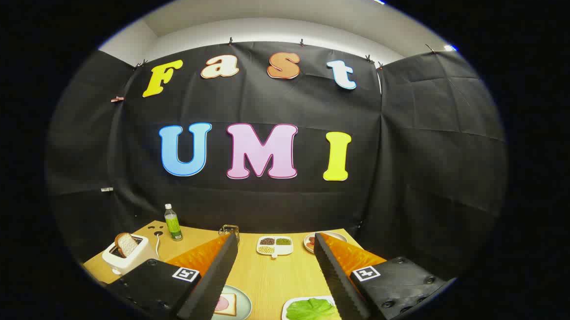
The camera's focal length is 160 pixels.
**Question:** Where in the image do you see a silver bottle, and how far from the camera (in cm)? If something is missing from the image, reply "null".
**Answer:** null

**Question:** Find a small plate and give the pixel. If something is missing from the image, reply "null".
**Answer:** 310,242

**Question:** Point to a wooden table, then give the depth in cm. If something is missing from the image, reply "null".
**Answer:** 267,281, 37.2 centimeters

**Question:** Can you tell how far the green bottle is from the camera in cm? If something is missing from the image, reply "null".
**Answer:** approximately 53.9 centimeters

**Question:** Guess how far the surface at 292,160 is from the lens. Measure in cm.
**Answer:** approximately 82.1 centimeters

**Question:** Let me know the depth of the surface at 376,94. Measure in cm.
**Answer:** approximately 92.5 centimeters

